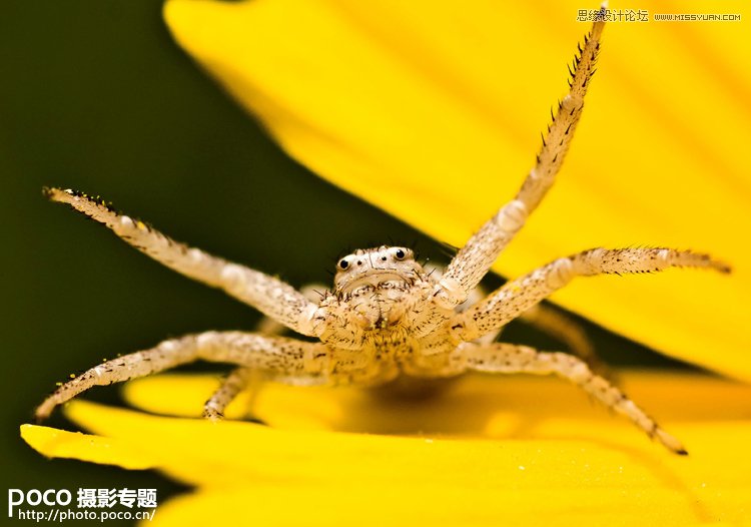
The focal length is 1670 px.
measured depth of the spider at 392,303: 0.035 m.
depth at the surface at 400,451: 0.030 m.
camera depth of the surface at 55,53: 0.037 m.
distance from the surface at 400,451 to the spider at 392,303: 0.005 m.
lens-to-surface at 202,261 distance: 0.037 m.
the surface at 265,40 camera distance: 0.036 m.
